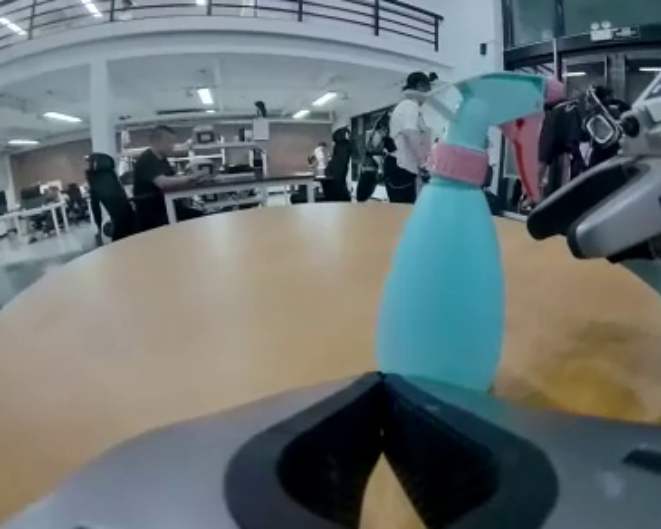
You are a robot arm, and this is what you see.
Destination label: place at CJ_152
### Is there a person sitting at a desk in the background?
Yes, on the left

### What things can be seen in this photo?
There is a spray bottle on a wooden table, gripper jaws, part of another robot arm, people, desks, office chairs and a balcony railing.

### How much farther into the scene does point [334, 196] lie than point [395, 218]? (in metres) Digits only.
1.896

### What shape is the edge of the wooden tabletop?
Curved and rounded

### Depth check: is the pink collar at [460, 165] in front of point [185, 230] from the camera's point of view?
yes

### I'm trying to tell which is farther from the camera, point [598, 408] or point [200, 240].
point [200, 240]

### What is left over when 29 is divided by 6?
5

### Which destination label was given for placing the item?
The destination label given is CJ_152.

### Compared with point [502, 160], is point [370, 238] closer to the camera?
yes

